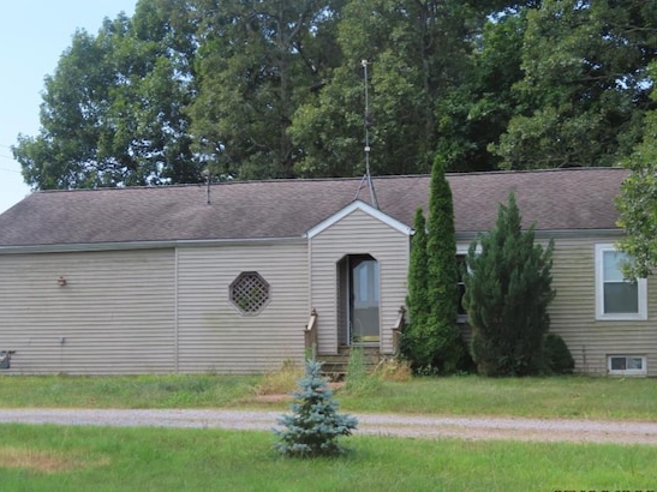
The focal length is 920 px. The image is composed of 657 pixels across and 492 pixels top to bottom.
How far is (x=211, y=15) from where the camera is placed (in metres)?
34.0

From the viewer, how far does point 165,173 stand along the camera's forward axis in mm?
36834

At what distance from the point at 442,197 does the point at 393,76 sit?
11352 mm

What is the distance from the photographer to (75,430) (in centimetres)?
1148

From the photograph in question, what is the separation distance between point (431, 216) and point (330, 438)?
32.3 ft

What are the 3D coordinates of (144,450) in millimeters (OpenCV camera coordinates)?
(-1967, 2192, 9897)

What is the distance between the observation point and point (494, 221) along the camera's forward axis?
19848 millimetres

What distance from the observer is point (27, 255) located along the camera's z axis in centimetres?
2123

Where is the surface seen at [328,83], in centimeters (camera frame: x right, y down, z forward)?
(0, -564, 3203)

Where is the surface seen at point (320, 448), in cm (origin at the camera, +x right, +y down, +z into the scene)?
(-9, 207, 944)

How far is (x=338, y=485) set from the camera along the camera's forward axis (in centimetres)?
800

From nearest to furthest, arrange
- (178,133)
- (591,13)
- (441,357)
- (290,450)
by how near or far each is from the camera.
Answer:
1. (290,450)
2. (441,357)
3. (591,13)
4. (178,133)

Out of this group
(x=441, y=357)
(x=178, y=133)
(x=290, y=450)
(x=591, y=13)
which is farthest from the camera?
(x=178, y=133)

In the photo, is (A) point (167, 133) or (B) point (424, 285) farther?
(A) point (167, 133)

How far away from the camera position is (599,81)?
28738 mm

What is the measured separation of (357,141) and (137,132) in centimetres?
1004

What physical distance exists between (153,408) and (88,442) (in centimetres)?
395

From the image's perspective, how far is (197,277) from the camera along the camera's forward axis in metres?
20.5

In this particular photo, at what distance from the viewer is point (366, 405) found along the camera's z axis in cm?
1400

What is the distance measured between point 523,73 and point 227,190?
12.7 m

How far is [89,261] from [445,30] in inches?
626

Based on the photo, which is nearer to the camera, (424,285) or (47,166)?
(424,285)
